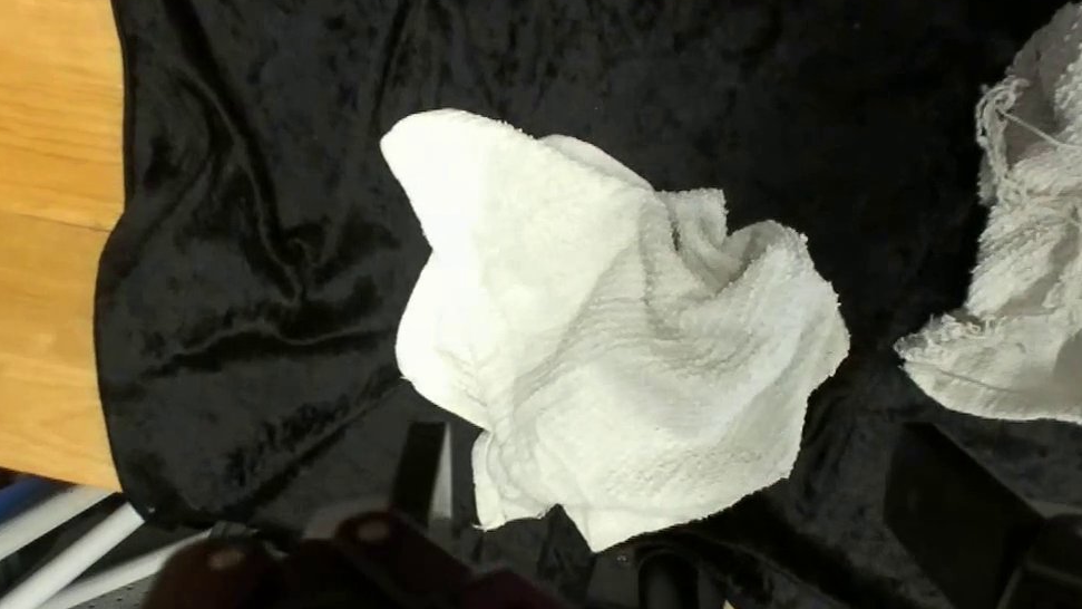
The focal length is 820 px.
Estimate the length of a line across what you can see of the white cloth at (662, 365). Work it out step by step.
Real size ≈ 18.2 cm
Opposite edges: (409, 304), (806, 400)
Size in pixels = √((806 − 409)² + (400 − 304)²) = 408 px
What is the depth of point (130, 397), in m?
0.431
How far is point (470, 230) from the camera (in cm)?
36.3
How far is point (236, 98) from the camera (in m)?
0.379
